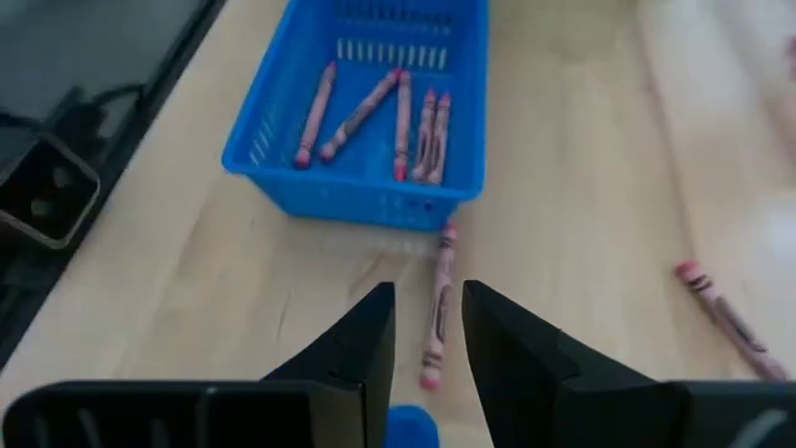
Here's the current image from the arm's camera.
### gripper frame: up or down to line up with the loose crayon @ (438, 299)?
down

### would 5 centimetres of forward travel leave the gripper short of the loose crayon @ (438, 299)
yes

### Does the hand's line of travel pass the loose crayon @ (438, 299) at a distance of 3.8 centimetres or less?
no

